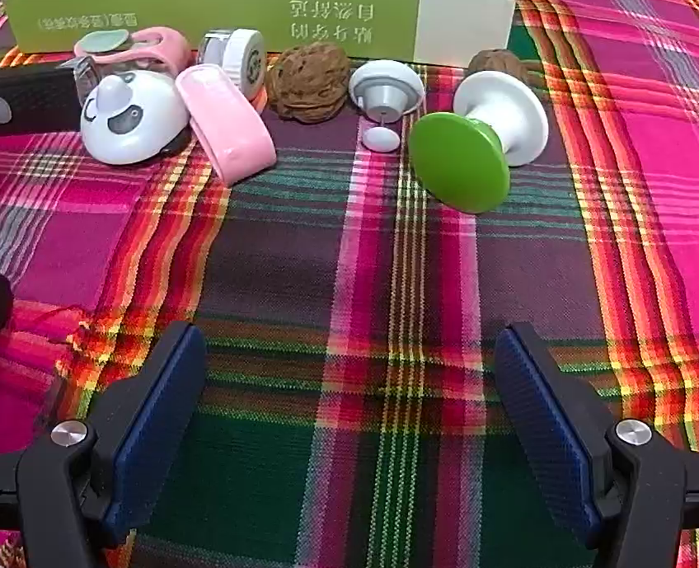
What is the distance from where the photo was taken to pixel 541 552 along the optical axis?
97mm

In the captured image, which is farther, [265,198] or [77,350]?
[265,198]

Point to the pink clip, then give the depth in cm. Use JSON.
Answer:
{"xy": [227, 123], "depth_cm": 14.0}

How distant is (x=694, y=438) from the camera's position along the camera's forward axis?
4.25 inches

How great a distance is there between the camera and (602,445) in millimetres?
74

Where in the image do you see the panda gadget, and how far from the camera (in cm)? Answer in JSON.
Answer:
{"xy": [132, 123], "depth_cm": 14.8}

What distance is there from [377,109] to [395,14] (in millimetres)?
47

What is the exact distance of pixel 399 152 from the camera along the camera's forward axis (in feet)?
0.539

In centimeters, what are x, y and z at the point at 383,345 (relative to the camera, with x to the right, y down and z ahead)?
(0.9, 1.5, 12.7)

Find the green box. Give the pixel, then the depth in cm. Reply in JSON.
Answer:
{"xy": [260, 11], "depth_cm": 17.7}

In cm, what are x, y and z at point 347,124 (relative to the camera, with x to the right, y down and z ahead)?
(-0.1, -5.5, 17.1)

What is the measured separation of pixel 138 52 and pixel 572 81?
7.02 inches

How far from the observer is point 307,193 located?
0.505 feet

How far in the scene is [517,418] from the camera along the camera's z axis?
0.103 m

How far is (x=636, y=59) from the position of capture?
0.660 feet

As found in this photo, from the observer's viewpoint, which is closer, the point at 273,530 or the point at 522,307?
the point at 273,530

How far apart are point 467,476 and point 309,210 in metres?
0.088

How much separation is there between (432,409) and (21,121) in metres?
0.182

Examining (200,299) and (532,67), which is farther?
(532,67)

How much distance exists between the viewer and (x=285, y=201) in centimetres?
15.2
